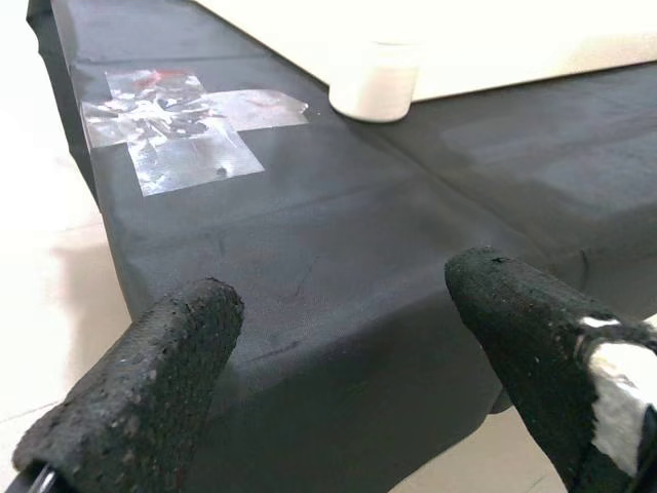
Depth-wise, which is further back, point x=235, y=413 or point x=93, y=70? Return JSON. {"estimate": "point x=93, y=70"}
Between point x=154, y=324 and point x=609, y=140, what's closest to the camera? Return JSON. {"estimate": "point x=154, y=324"}
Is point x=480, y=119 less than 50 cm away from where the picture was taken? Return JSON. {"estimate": true}
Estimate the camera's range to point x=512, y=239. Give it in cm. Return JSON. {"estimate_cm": 19.3}
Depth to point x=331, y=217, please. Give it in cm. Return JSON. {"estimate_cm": 18.7}
